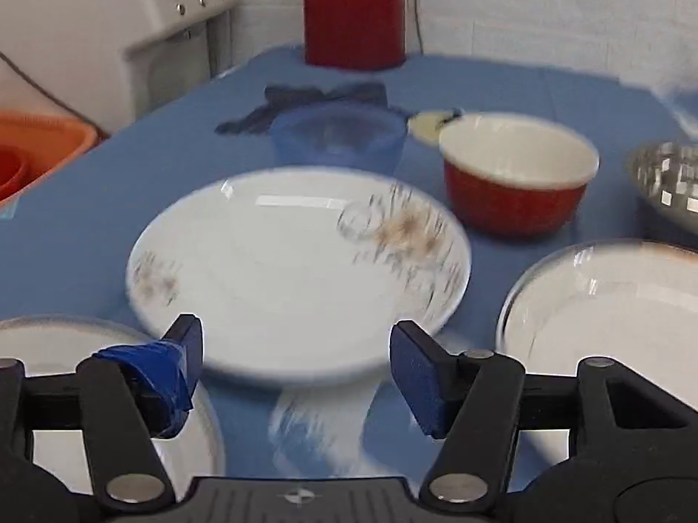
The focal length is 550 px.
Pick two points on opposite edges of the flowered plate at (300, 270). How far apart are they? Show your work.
Physical size ≈ 17.5 cm
Opposite edges: (126, 275), (468, 275)
Apparent size = 468 − 126 = 342 px
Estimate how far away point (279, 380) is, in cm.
22.3
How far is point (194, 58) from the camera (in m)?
0.845
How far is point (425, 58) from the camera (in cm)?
74.5
